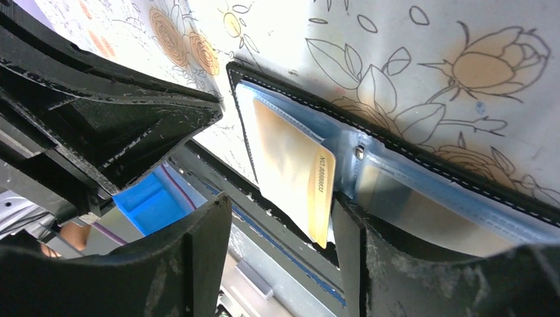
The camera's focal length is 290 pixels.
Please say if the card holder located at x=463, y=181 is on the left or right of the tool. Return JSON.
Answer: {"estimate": "right"}
